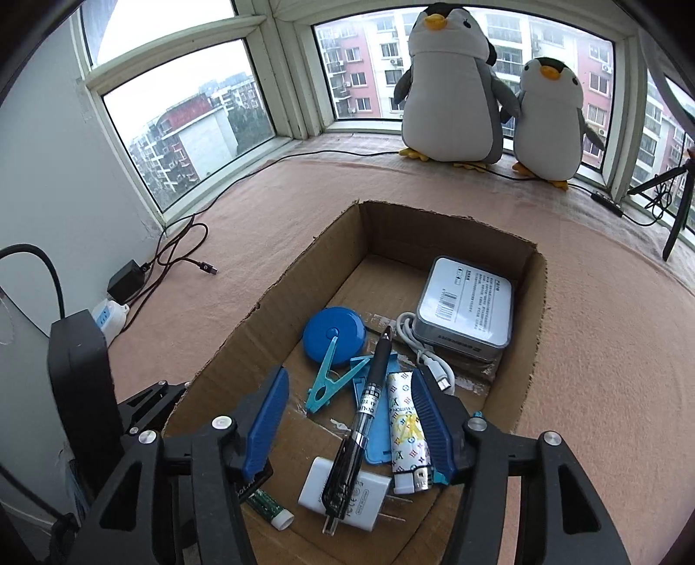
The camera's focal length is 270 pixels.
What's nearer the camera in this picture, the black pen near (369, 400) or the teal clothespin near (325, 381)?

black pen

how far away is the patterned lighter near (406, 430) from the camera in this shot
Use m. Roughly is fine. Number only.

0.15

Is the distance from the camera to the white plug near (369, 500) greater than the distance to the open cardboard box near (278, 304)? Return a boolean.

false

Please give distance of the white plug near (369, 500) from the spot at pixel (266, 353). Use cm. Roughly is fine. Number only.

13

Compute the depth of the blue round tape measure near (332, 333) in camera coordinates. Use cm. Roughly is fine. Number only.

20

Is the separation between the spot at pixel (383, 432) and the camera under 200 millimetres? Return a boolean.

true

